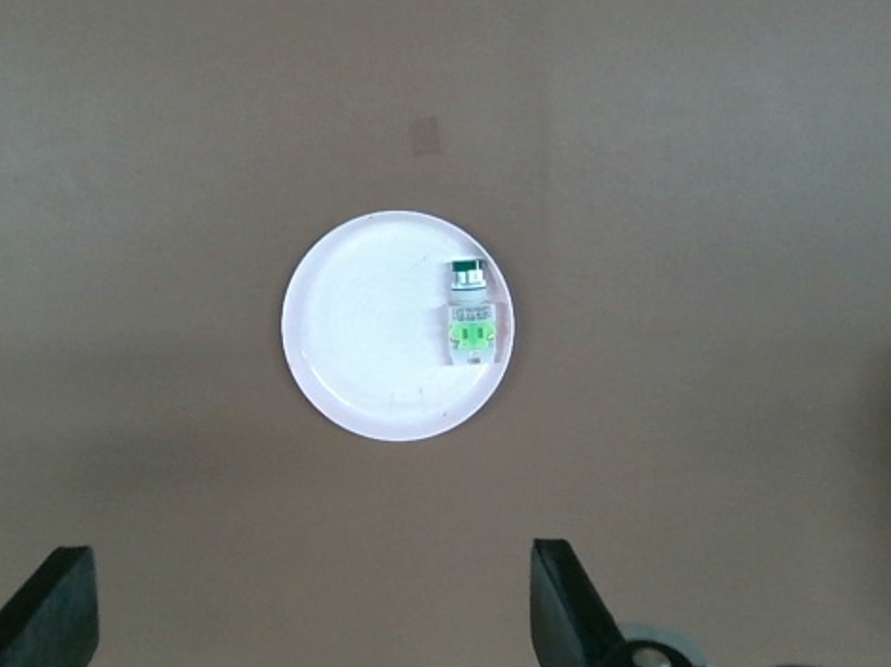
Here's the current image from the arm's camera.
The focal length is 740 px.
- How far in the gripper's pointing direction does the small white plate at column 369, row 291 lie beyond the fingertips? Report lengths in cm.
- 43.8 cm
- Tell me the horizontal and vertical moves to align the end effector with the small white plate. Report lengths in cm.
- right: 1.3 cm, up: 1.4 cm
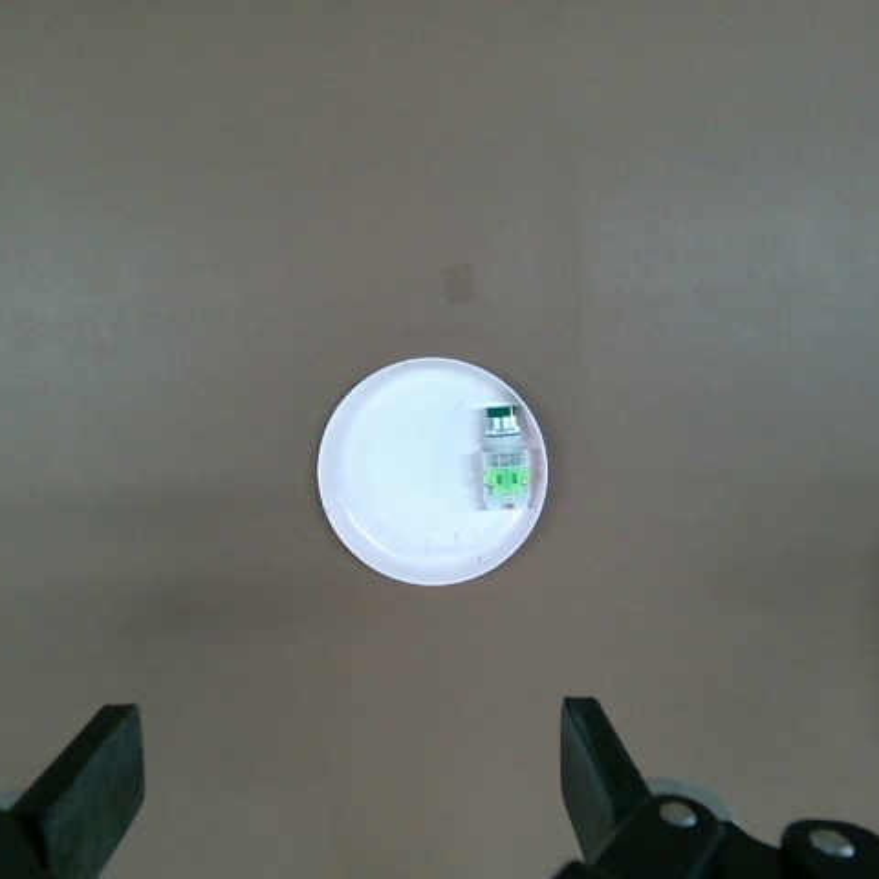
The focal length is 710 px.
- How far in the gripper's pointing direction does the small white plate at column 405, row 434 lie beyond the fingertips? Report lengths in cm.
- 42.3 cm
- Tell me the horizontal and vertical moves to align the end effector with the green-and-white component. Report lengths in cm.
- right: 8.8 cm, up: 1.9 cm
